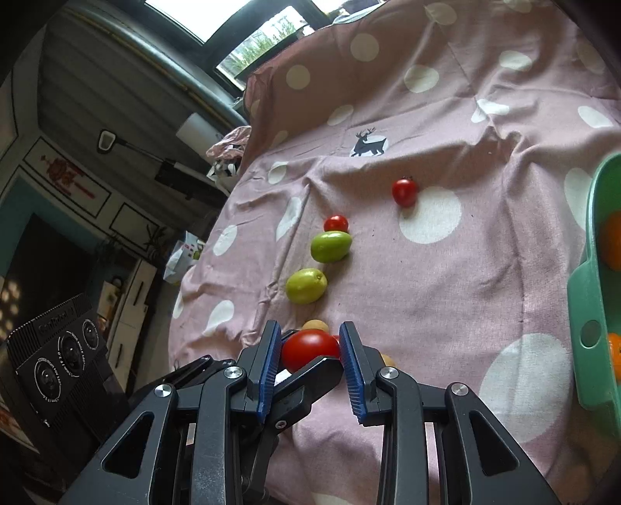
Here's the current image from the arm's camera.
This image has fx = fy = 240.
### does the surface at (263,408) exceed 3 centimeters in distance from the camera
Yes

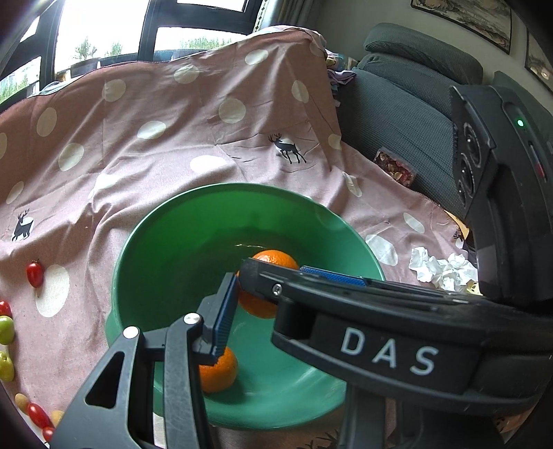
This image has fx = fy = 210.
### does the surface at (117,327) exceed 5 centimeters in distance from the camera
Yes

